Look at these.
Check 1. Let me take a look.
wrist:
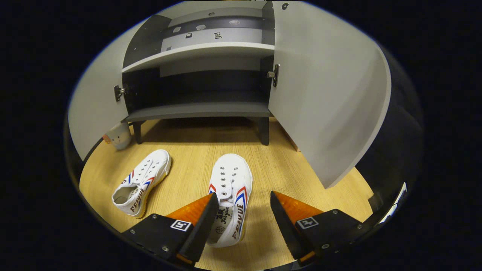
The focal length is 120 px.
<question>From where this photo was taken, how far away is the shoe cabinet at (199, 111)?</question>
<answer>11.3 inches</answer>
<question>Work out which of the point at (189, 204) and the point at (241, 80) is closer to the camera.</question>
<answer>The point at (189, 204)</answer>
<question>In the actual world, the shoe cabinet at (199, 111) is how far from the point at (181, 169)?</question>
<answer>6.9 inches</answer>
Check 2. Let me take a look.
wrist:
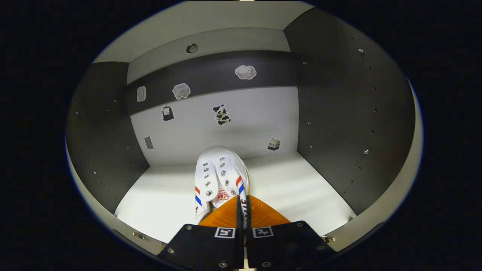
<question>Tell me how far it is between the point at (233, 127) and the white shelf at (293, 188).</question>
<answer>8.5 inches</answer>
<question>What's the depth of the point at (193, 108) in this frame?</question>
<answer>10.7 inches</answer>
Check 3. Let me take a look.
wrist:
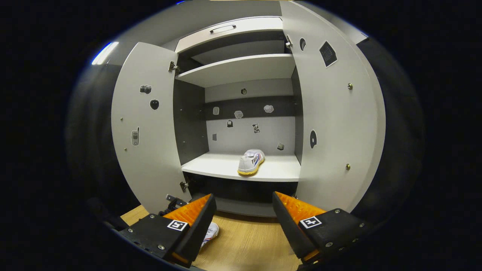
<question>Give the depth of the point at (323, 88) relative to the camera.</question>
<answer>5.8 inches</answer>
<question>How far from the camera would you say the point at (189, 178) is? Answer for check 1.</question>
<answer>9.8 inches</answer>
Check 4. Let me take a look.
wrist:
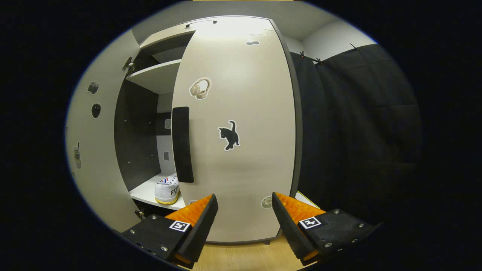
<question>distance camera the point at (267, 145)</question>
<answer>9.0 inches</answer>
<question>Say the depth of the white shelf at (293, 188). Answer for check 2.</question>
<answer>8.2 inches</answer>
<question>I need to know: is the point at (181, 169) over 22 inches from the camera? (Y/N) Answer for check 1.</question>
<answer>N</answer>
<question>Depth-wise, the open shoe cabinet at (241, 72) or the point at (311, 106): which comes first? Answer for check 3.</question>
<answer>The point at (311, 106)</answer>
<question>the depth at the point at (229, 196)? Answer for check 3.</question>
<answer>20.3 inches</answer>
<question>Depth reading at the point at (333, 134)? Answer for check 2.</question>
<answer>6.8 inches</answer>
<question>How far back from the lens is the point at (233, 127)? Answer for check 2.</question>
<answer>11.9 inches</answer>
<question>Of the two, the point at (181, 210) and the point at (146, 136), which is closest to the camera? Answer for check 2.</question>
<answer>The point at (181, 210)</answer>
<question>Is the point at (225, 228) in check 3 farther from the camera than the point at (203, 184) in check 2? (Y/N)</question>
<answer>Y</answer>
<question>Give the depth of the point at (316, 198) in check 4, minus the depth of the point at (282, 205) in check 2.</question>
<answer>25.3 inches</answer>
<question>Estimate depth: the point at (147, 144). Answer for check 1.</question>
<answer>13.3 inches</answer>
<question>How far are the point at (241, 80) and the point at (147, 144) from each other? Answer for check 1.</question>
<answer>19.7 inches</answer>
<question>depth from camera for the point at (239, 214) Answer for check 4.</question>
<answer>9.2 inches</answer>
